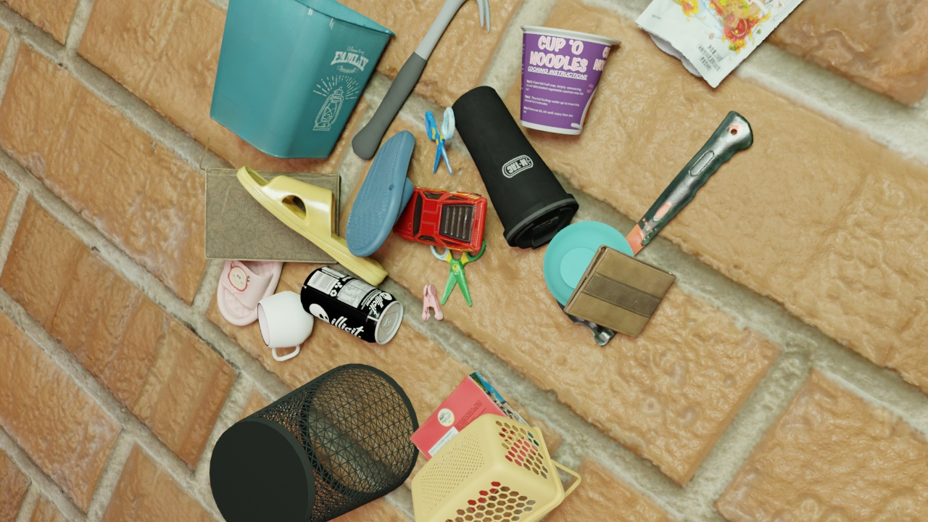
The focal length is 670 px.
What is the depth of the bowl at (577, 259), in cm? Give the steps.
Opposite edges: (547, 287), (622, 234)
Physical size parallel to the image plane ~ 11.8 cm
Apparent size = sqrt((622 - 547)**2 + (287 - 234)**2) = 92 px
Distance from the camera = focal length * physical size / apparent size = 670 * 11.8 / 92 = 85.9 cm
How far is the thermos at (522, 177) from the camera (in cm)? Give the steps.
Opposite edges: (454, 102), (552, 238)
Physical size parallel to the image plane ~ 22.7 cm
Apparent size = sqrt((552 - 454)**2 + (238 - 102)**2) = 168 px
Distance from the camera = focal length * physical size / apparent size = 670 * 22.7 / 168 = 90.5 cm
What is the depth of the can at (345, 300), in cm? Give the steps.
Opposite edges: (304, 281), (399, 327)
Physical size parallel to the image plane ~ 16.2 cm
Apparent size = sqrt((399 - 304)**2 + (327 - 281)**2) = 106 px
Distance from the camera = focal length * physical size / apparent size = 670 * 16.2 / 106 = 102.4 cm
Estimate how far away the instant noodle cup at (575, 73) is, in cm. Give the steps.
Opposite edges: (569, 30), (569, 135)
Physical size parallel to the image plane ~ 13.6 cm
Apparent size = 135 - 30 = 105 px
Distance from the camera = focal length * physical size / apparent size = 670 * 13.6 / 105 = 86.8 cm
